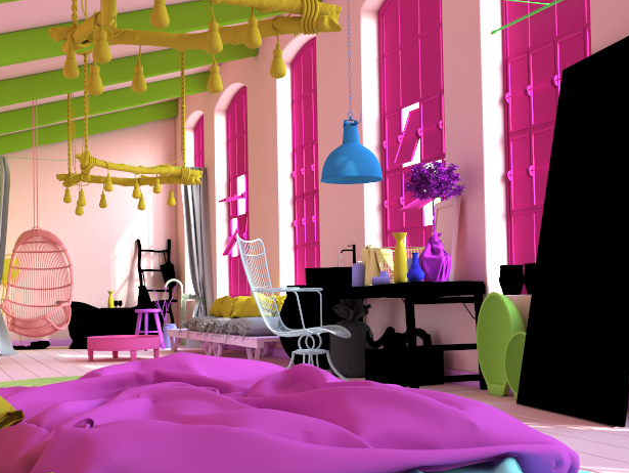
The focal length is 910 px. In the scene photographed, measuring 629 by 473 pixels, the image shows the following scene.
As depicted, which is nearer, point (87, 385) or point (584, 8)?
point (87, 385)

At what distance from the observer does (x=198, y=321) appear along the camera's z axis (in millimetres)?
11457

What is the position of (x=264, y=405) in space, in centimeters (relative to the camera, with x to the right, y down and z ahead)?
(-15, 51, 272)

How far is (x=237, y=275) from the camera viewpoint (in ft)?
43.0

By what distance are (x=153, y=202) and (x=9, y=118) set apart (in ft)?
11.3

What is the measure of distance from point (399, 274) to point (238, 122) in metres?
6.70

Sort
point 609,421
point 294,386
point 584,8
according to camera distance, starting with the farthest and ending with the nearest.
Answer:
1. point 584,8
2. point 609,421
3. point 294,386

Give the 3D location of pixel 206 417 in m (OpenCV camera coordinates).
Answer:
(-0.29, 0.49, 2.43)

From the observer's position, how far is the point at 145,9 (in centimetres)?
907

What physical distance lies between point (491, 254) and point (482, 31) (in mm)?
1711

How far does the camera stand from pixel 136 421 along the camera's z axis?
7.14ft

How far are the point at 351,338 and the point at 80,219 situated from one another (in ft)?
26.5

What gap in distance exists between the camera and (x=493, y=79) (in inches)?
279

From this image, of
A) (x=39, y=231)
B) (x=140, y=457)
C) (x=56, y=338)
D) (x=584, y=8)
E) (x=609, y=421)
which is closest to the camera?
(x=140, y=457)

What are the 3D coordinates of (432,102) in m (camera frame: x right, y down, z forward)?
(1.04, -1.18, 8.13)

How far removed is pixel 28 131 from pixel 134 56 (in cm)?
415

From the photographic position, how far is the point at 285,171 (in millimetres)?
11075

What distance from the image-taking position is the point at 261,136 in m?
11.6

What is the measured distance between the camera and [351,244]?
9.12 metres

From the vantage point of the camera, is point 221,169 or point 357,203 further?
point 221,169

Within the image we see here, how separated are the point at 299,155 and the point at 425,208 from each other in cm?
560

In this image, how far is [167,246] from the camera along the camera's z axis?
15.4 metres
